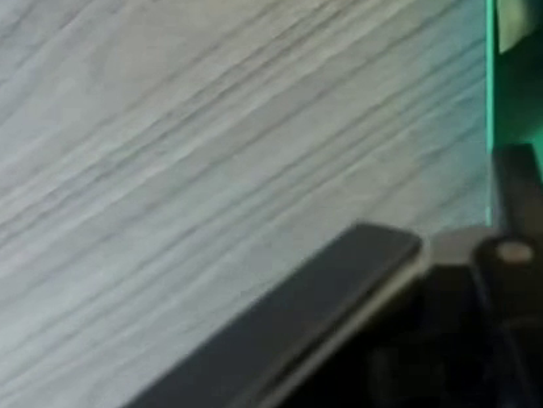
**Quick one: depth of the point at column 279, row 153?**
Its depth is about 31.3 centimetres.

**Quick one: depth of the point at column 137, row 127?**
Its depth is about 32.1 centimetres.

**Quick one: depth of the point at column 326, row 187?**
Its depth is about 31.4 centimetres.

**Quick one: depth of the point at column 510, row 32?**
Its depth is about 24.0 centimetres.

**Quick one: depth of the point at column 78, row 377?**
Its depth is about 37.0 centimetres.

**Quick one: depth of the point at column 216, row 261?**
Its depth is about 33.5 centimetres.

